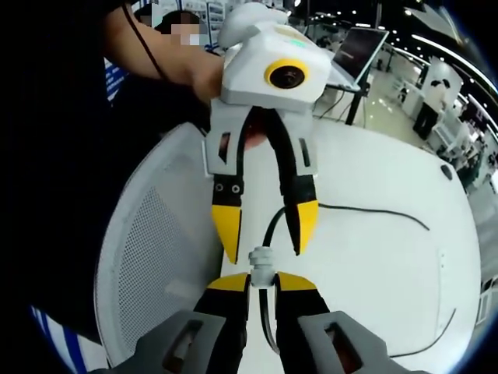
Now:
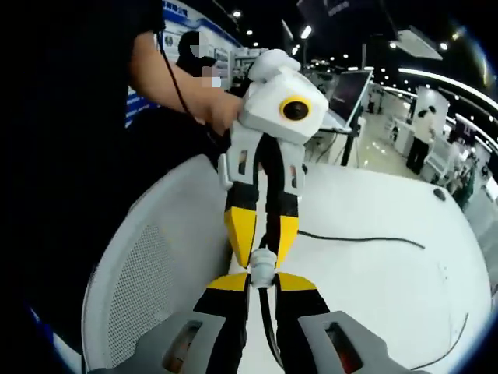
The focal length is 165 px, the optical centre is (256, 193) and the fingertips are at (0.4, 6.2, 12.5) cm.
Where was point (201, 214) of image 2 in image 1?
[197, 187]
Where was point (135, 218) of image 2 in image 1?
[130, 197]
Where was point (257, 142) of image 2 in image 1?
[244, 119]
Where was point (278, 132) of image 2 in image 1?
[271, 103]
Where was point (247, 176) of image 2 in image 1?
[229, 165]
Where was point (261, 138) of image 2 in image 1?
[248, 114]
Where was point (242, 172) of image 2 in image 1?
[224, 160]
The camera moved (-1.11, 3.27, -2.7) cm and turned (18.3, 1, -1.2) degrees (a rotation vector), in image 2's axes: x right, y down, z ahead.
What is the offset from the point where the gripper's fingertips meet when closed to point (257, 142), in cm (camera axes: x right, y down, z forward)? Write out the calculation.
Match in image 1: (244, 119)
Lens distortion: small
Without the rotation = (244, 119) rotated by (-18.3, -1, 1.2) degrees = (243, 176)
Disparity in y = 176 - 142 = 34 px
Pixels from centre = 176 - 193 = -17 px
Depth = (focal length * move down - pixels from centre * move ahead) / disparity = (165 * 3.27 - (-17) * (-2.7)) / 34 = (539.55 - 45.9) / 34 = 493.65 / 34 = 14.5 cm
Right of the camera ≈ 0.1 cm
Down from the camera ≈ -4.7 cm
From the fingertips = (right, down, depth) - fingertips = (0.1, -4.7, 14.5) - (0.4, 6.2, 12.5) = (-0.3, -10.9, 2.0) cm
Between the fingers? no
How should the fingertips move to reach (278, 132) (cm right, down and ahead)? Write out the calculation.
Match in image 1: (271, 103)
Lens distortion: too large to triangulate
Depth ≈ 14.3 cm
Right of the camera ≈ 2.0 cm
Down from the camera ≈ -5.6 cm
From the fingertips = (right, down, depth) - fingertips = (2.0, -5.6, 14.3) - (0.4, 6.2, 12.5) = (1.6, -11.8, 1.8) cm
Between the fingers? no
